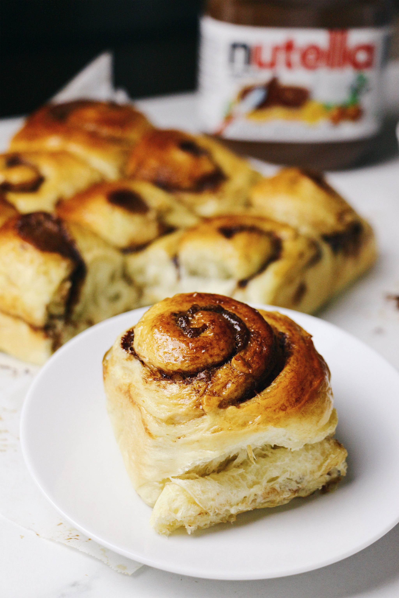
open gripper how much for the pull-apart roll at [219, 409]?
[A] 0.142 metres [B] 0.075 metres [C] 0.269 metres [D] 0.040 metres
[B]
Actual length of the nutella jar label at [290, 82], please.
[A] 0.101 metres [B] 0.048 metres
[A]
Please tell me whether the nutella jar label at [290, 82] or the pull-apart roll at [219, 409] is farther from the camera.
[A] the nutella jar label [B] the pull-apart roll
[A]
